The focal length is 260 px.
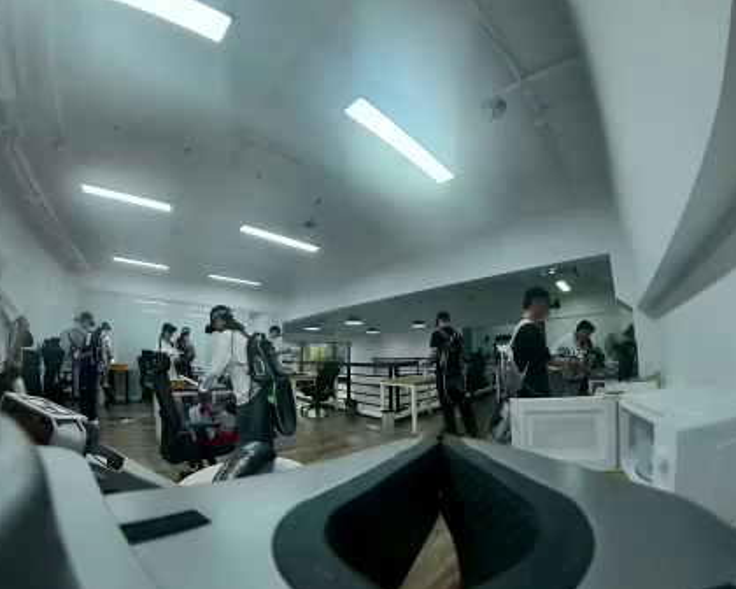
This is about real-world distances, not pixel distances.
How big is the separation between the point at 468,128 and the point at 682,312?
2401 mm

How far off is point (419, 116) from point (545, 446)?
2.72 meters

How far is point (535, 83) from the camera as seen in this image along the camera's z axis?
4.927ft

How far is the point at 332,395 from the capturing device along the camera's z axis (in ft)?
17.21

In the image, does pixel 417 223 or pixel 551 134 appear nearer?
pixel 551 134

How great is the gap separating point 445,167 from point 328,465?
9.089 feet

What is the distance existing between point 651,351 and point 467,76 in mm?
3030

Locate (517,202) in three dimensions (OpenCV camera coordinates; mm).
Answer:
(1969, -1300, 3097)

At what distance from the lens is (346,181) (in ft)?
11.78

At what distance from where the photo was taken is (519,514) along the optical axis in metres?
0.05

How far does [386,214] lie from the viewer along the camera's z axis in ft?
14.11

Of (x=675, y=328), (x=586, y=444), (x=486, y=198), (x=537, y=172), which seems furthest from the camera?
(x=486, y=198)

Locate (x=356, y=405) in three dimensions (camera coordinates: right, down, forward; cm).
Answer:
(-28.3, 213.6, 496.2)

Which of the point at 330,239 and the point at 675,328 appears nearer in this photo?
the point at 675,328

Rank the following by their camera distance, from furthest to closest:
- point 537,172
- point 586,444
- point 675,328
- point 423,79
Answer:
point 537,172
point 423,79
point 675,328
point 586,444

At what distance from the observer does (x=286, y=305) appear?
6.20m

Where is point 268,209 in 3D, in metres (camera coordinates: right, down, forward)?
(-1.687, -1.402, 4.434)

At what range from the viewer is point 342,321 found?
5.74 m

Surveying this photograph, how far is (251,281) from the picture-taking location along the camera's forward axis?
246.13 inches

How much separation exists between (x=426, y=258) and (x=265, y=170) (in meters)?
2.68

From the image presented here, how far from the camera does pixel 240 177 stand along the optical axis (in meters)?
3.69

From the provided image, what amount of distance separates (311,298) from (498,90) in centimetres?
515.7

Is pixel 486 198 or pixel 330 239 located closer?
pixel 486 198
